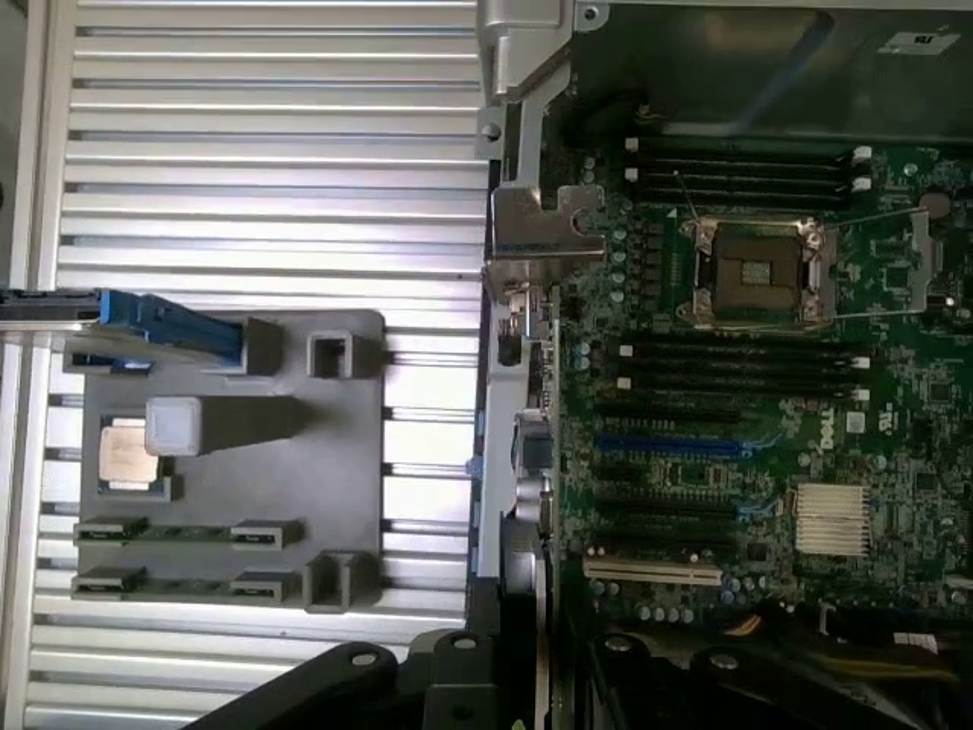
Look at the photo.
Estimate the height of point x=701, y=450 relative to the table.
2.1 cm
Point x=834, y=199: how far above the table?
2.5 cm
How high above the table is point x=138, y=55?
0.0 cm
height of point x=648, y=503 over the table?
2.2 cm
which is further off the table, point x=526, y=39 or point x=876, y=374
point x=526, y=39
